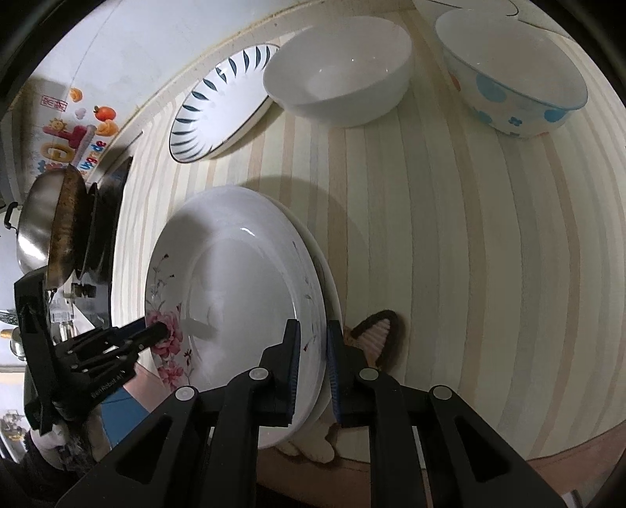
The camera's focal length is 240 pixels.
Operator: Is point (x=216, y=284) or point (x=436, y=338) the nearer one? Answer in a sentence.
Robot: Comparing how far point (x=216, y=284) and point (x=436, y=338) are from the camera, the nearer is point (x=436, y=338).
Operator: the camera and point (x=337, y=203) more than 100 millimetres apart? Reply YES or NO.
Robot: YES.
Operator: Which is closest to the camera between point (x=420, y=200) and point (x=238, y=304)? Answer in a sentence.
Robot: In the depth comparison of point (x=420, y=200) and point (x=238, y=304), the closer one is point (x=420, y=200).
